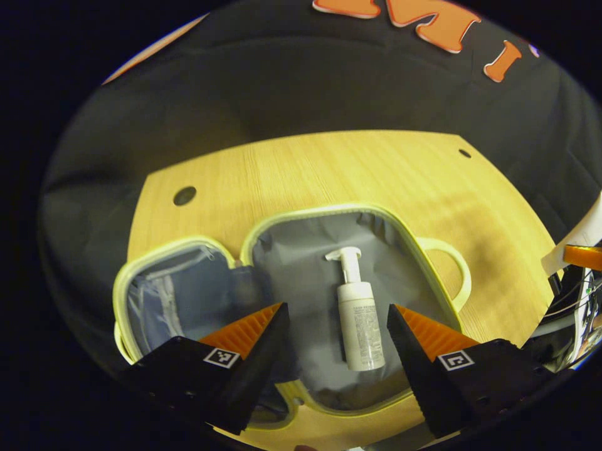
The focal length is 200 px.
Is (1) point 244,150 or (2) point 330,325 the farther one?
(1) point 244,150

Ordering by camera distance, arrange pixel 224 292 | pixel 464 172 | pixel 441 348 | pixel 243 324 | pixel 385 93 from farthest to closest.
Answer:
1. pixel 464 172
2. pixel 385 93
3. pixel 224 292
4. pixel 243 324
5. pixel 441 348

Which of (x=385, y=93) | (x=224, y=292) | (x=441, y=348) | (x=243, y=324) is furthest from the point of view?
(x=385, y=93)

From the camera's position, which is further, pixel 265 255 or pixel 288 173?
pixel 288 173

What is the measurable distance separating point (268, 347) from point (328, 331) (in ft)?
0.527

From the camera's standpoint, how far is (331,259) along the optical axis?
0.939ft

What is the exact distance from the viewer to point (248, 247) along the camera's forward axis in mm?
249

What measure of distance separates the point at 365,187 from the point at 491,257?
0.350 metres

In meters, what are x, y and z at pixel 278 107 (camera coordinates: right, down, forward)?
(-0.061, -0.283, 0.359)

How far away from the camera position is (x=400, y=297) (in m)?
0.235

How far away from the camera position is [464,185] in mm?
420

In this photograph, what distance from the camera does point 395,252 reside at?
257 millimetres

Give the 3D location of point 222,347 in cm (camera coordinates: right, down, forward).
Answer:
(-4.7, 7.3, 8.4)

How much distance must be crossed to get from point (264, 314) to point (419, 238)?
12.51 inches

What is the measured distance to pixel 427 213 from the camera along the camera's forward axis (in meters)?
0.361

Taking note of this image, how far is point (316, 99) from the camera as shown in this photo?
0.357m

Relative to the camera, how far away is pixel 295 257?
0.289m

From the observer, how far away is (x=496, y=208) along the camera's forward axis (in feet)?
1.227

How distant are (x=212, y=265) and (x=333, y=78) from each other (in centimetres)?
43.4

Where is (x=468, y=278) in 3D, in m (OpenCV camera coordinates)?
(0.305, 0.114, 0.265)

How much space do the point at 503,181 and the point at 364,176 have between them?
2.042 ft

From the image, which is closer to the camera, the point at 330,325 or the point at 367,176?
the point at 330,325

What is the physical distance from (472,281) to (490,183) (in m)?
0.470
